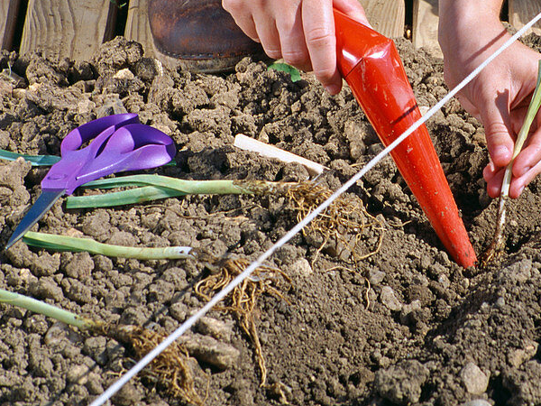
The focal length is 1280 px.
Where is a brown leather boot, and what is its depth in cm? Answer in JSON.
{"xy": [189, 3], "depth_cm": 117.4}
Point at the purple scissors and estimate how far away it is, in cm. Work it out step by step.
Location: (98, 159)
Edge pixels: (4, 244), (153, 127)
Apparent size = √((153 − 4)² + (244 − 127)²) = 189 px
True size ≈ 14.9 cm
Depth = focal length × true size / apparent size = 1280 × 14.9 / 189 = 100.9 cm
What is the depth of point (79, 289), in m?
0.91
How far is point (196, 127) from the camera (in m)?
1.08
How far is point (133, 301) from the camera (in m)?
0.91
